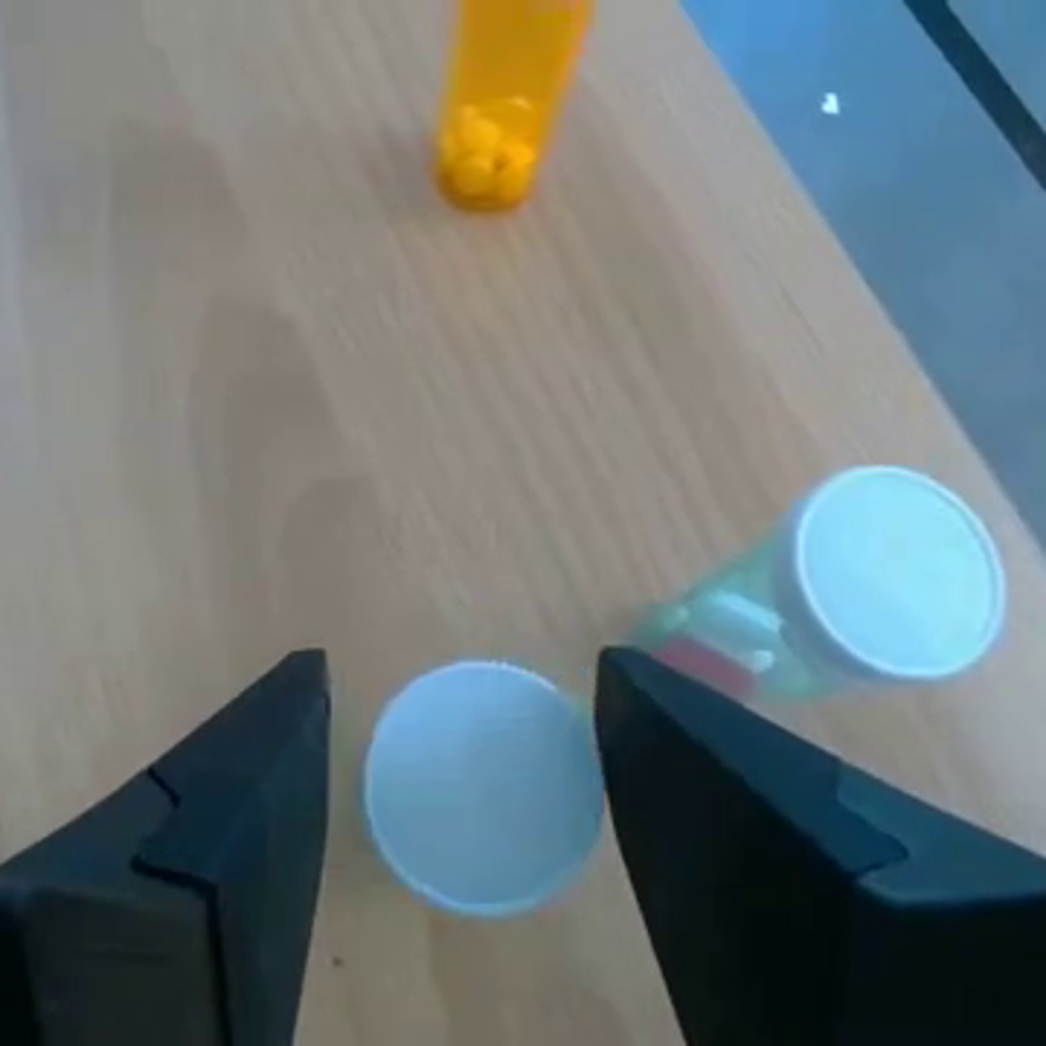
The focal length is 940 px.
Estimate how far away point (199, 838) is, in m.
0.06
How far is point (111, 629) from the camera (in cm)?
16.0
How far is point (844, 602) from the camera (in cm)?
10.8
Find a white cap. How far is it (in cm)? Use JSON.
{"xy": [483, 783], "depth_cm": 9.7}
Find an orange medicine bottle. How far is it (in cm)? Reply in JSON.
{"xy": [509, 53], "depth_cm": 16.7}
